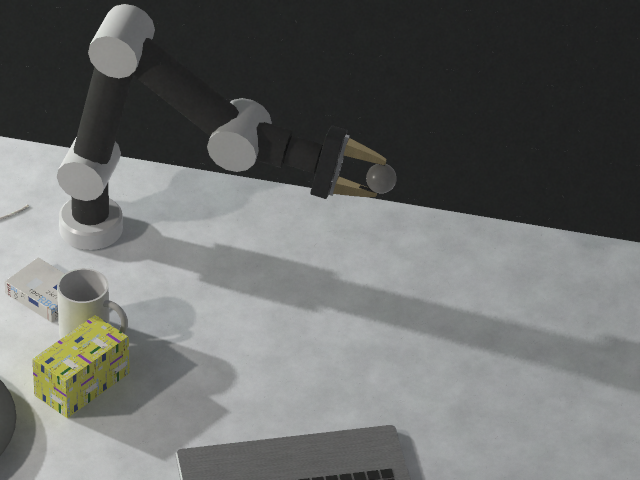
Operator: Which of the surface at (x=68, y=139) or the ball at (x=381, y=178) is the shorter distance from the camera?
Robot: the ball at (x=381, y=178)
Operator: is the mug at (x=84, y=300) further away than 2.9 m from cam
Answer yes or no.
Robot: yes
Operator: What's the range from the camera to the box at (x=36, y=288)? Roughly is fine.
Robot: 3.9 m
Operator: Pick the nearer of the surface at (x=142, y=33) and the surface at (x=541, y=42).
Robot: the surface at (x=142, y=33)
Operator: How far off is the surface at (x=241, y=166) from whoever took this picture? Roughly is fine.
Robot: 3.8 m
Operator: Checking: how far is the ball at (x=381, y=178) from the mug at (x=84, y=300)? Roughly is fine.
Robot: 0.5 m
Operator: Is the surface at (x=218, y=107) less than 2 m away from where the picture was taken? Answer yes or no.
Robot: no
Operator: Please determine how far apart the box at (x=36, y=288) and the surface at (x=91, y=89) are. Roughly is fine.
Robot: 0.3 m
